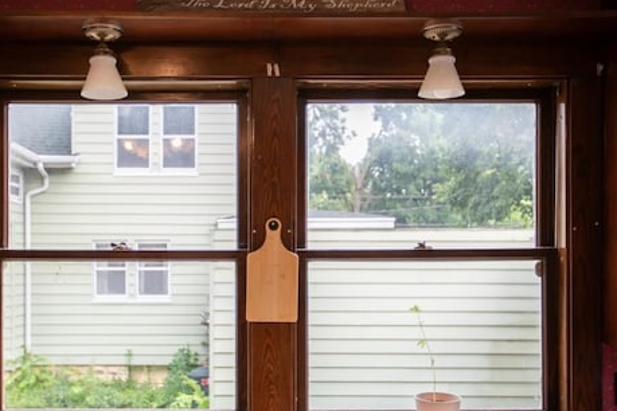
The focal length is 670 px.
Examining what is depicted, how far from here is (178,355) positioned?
219 cm

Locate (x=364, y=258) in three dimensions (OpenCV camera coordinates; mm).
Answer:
(182, 172, 2197)

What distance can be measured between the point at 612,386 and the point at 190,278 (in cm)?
138

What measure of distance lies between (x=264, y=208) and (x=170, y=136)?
411 millimetres

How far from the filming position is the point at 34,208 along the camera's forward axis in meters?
2.19

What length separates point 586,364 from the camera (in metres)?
2.15

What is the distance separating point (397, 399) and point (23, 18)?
163 centimetres

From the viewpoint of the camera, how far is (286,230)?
6.95 ft

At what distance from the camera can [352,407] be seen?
7.25 ft

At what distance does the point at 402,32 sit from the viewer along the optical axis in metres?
2.02

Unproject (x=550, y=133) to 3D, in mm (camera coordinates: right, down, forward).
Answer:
(790, -235, 2251)

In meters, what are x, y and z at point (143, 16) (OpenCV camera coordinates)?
(-0.45, -0.52, 1.82)

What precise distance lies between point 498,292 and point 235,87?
108 cm

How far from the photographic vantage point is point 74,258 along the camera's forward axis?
2143mm

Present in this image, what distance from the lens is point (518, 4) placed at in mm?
2187

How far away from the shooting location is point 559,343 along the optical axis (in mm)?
2207

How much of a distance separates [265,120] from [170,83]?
0.33 m

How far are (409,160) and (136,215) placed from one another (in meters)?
0.92
